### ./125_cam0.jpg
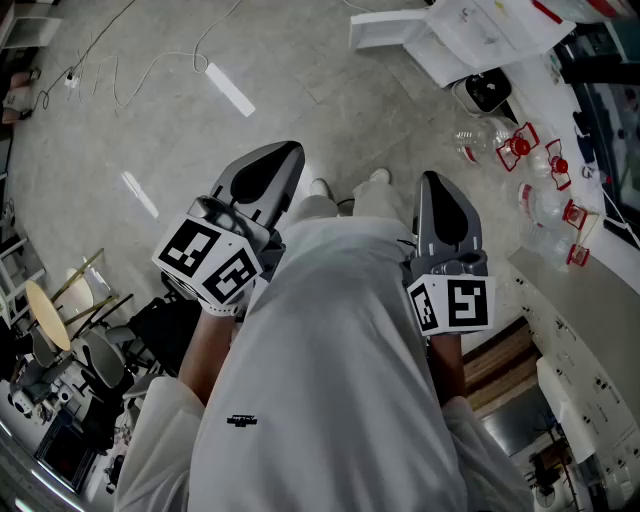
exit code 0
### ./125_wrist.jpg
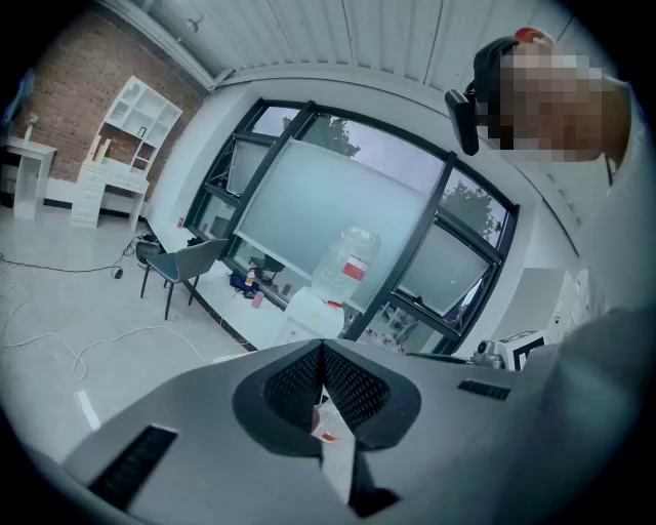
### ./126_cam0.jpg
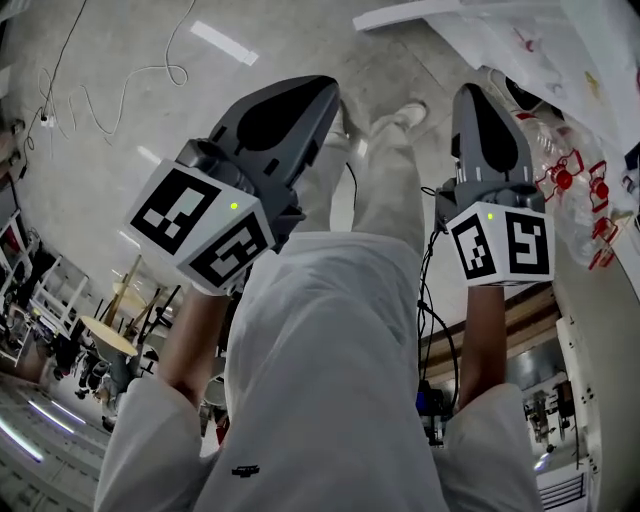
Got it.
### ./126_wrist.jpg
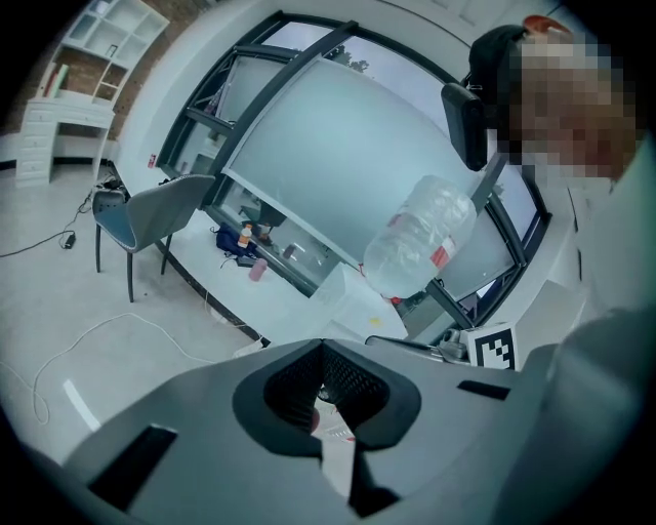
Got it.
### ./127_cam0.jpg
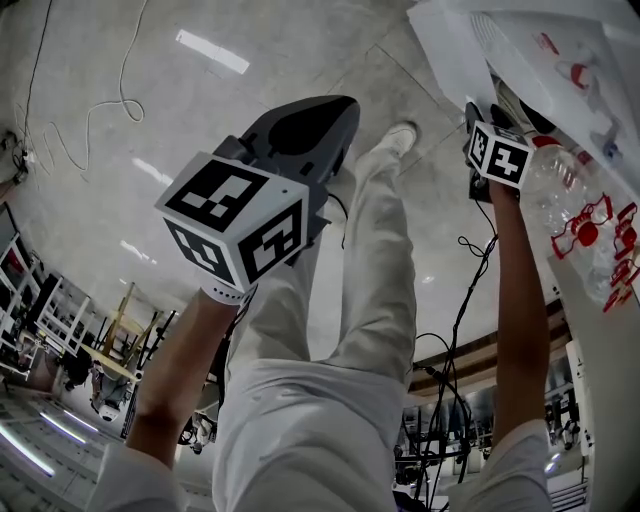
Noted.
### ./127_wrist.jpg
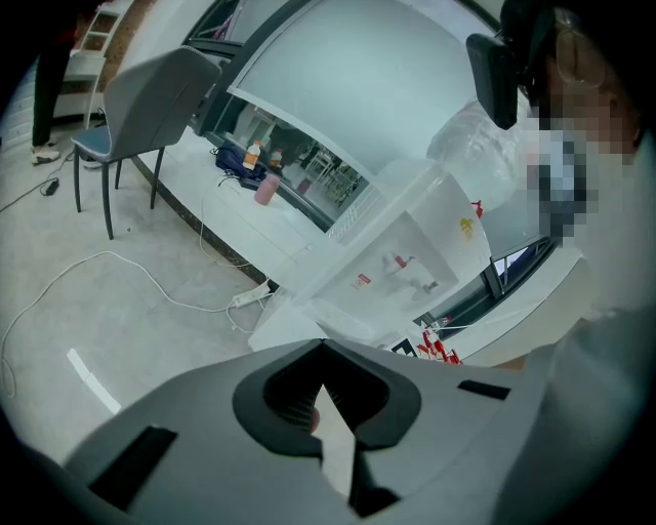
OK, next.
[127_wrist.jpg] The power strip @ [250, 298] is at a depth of 0.71m.
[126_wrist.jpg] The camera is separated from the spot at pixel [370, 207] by 1.00m.
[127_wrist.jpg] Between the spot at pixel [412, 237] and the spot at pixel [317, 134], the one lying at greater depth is the spot at pixel [317, 134].
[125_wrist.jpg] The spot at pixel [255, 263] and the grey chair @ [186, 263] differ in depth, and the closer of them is the grey chair @ [186, 263].
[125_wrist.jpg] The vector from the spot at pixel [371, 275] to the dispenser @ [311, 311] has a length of 0.78m.
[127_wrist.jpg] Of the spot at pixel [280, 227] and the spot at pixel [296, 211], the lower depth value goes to the spot at pixel [280, 227].
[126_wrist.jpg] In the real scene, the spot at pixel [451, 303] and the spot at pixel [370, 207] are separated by 1.00m, point to point.
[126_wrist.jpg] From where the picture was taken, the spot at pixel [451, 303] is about 1.02m away.
